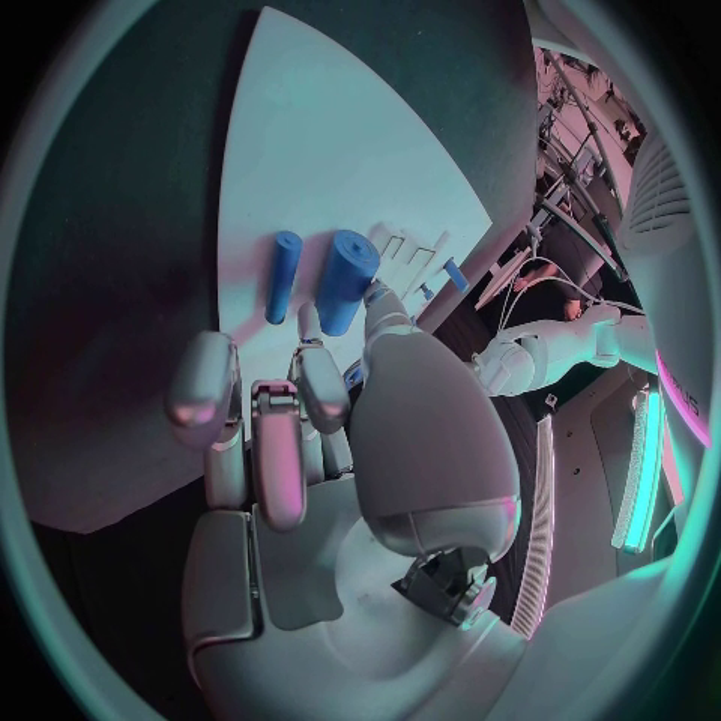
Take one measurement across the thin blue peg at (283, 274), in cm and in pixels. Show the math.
Actual size ≈ 4.7 cm
Opposite edges: (276, 323), (290, 232)
Size in pixels = sqrt((290 - 276)^2 + (323 - 232)^2) = 92 px
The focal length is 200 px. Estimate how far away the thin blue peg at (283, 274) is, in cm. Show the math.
Distance = focal length * actual size / size in pixels = 200 * 4.7 / 92 = 10.2 cm
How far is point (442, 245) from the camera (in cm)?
21.1
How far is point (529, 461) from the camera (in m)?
1.67
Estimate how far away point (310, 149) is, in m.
0.07
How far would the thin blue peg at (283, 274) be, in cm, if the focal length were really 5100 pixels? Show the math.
Distance = focal length * actual size / size in pixels = 5100 * 4.7 / 92 = 260.5 cm
